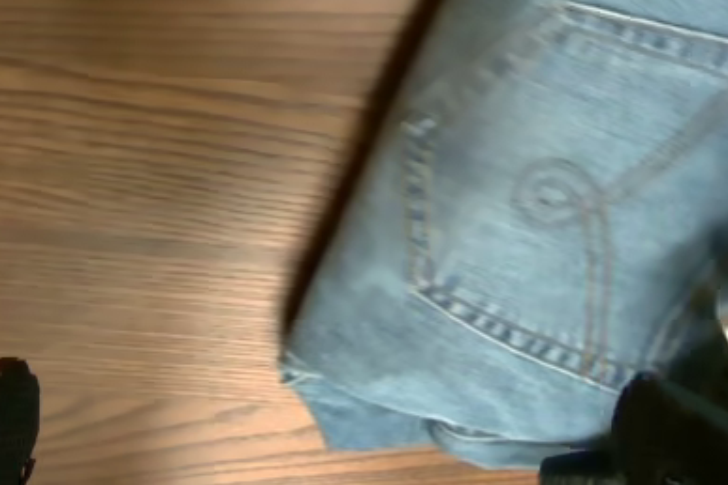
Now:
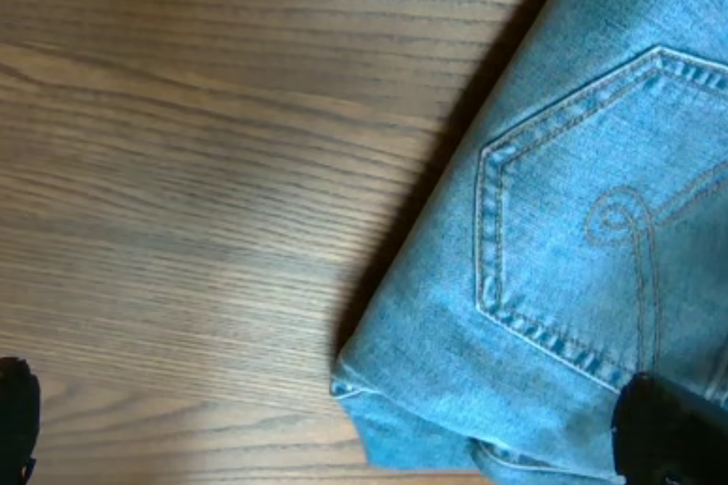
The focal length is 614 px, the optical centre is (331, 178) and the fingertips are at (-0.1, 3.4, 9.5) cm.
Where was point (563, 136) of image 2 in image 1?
[477, 104]
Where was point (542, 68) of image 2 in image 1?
[453, 35]
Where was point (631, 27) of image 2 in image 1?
out of view
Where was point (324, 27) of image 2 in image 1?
[234, 9]
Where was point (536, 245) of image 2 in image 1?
[463, 221]
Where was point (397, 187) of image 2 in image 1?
[328, 167]
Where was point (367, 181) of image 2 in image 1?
[297, 163]
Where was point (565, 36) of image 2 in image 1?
[472, 0]
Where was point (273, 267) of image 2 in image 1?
[211, 258]
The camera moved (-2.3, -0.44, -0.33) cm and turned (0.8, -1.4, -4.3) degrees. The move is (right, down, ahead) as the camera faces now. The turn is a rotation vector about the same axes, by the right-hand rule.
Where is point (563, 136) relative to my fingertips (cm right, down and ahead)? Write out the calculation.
In image 1: (477, 104)
Lens distortion: small
With the camera's turn undone = (477, 104) rotated by (-0.8, 1.4, 4.3) degrees = (498, 124)
Shift in x = 498 - 563 = -65 px
Pixels from centre = 498 - 331 = 167 px
Depth = (focal length · move right - pixels from centre · move ahead) / shift = (614 · (-2.3) - 167 · (-0.33)) / (-65) = (-1412.2 - (-55.11)) / (-65) = -1357.09 / (-65) = 20.9 cm
Right of the camera = (x - centre x) · depth / focal length = (563 - 331) · 20.9 / 614 = 7.9 cm
Down from the camera = (y - centre y) · depth / focal length = (136 - 178) · 20.9 / 614 = -1.4 cm
Offset = (right, down, depth) - fingertips = (7.9, -1.4, 20.9) - (-0.1, 3.4, 9.5) = (8.0, -4.8, 11.4) cm
Between the fingers? no
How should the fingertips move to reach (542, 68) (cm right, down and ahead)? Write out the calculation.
In image 1: (453, 35)
Lens distortion: small
With the camera's turn undone = (453, 35) rotated by (-0.8, 1.4, 4.3) degrees = (478, 53)
Shift in x = 478 - 542 = -64 px
Pixels from centre = 478 - 331 = 147 px
Depth = (focal length · move right - pixels from centre · move ahead) / shift = (614 · (-2.3) - 147 · (-0.33)) / (-64) = (-1412.2 - (-48.51)) / (-64) = -1363.69 / (-64) = 21.3 cm
Right of the camera = (x - centre x) · depth / focal length = (542 - 331) · 21.3 / 614 = 7.3 cm
Down from the camera = (y - centre y) · depth / focal length = (68 - 178) · 21.3 / 614 = -3.8 cm
Offset = (right, down, depth) - fingertips = (7.3, -3.8, 21.3) - (-0.1, 3.4, 9.5) = (7.4, -7.2, 11.8) cm
Between the fingers? no
